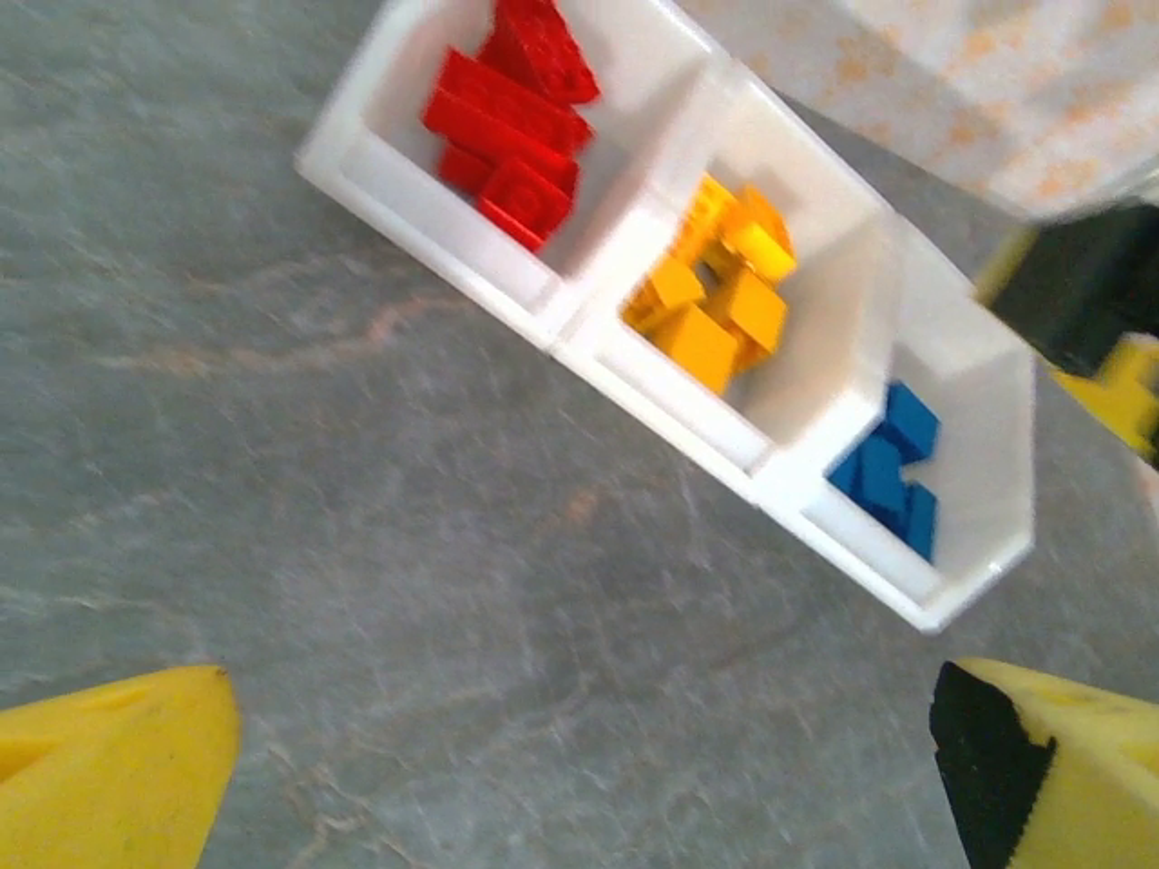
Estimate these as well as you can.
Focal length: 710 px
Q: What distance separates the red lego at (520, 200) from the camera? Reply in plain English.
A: It's roughly 0.296m from the lens.
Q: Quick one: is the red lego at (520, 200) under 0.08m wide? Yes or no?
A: yes
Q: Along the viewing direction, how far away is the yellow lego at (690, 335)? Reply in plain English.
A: About 0.333m from the camera.
